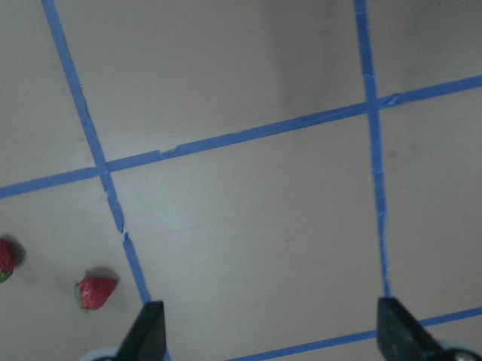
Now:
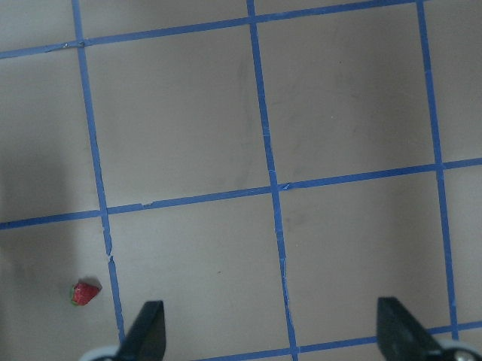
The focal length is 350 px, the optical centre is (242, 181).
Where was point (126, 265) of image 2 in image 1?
[149, 243]
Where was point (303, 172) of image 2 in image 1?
[420, 74]
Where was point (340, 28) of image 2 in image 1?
out of view
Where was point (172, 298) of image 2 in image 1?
[222, 282]
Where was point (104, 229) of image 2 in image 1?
[107, 194]
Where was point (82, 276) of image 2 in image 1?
[88, 265]
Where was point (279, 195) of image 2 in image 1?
[379, 115]
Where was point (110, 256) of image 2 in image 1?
[124, 234]
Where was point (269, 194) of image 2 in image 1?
[364, 115]
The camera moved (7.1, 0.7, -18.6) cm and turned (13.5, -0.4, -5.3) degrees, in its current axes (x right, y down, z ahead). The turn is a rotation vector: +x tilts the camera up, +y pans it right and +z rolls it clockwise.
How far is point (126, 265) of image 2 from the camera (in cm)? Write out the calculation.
Same point in image 1: (149, 243)
Lens distortion: small
Without the rotation = (149, 243) rotated by (-13.5, 0.4, 5.3) degrees = (135, 323)
Disparity in y = 323 − 265 = 58 px
Pixels from centre = 323 − 181 = 142 px
Depth = (focal length × move down − pixels from centre × move ahead) ÷ disparity = (350 × 0.7 − 142 × (-18.6)) ÷ 58 = (245 − (-2641.2)) ÷ 58 = 2886.2 ÷ 58 = 49.8 cm
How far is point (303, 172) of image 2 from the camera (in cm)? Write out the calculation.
Same point in image 1: (420, 74)
Lens distortion: small
Without the rotation = (420, 74) rotated by (-13.5, 0.4, 5.3) degrees = (422, 175)
Disparity in x = 422 − 303 = 119 px
Pixels from centre = 422 − 242 = 180 px
Depth = (focal length × move right − pixels from centre × move ahead) ÷ disparity = (350 × 7.1 − 180 × (-18.6)) ÷ 119 = (2485 − (-3348)) ÷ 119 = 5833 ÷ 119 = 49.0 cm
